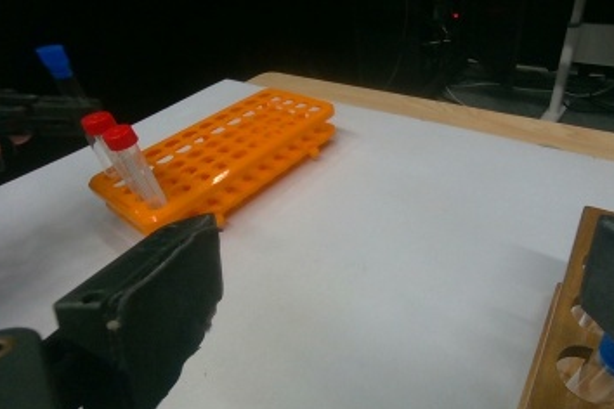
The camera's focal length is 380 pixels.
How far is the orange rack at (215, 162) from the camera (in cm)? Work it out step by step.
Actual span ~ 24.0 cm
Opposite edges: (121, 218), (334, 112)
Span in pixels = sqrt((334 - 121)**2 + (218 - 112)**2) = 238 px
Depth = focal length * actual span / span in pixels = 380 * 24.0 / 238 = 38.3 cm
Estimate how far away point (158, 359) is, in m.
0.065
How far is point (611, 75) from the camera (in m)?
1.835
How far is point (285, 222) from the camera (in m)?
0.361
